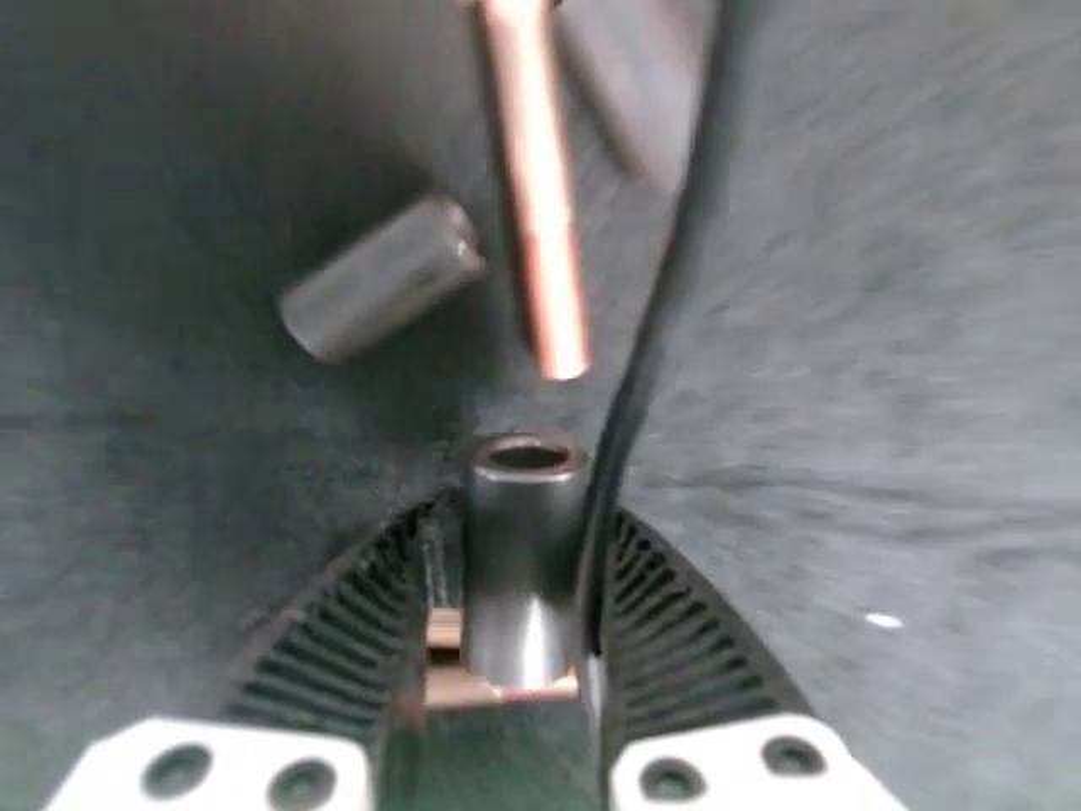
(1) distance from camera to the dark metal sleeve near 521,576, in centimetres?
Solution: 11.4 centimetres.
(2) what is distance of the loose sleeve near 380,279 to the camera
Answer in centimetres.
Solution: 15.6 centimetres.
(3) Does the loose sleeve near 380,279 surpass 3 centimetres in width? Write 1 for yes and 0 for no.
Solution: 0
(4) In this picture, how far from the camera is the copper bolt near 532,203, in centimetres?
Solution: 15.5 centimetres.
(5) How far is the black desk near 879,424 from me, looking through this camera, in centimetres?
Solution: 16.2 centimetres.
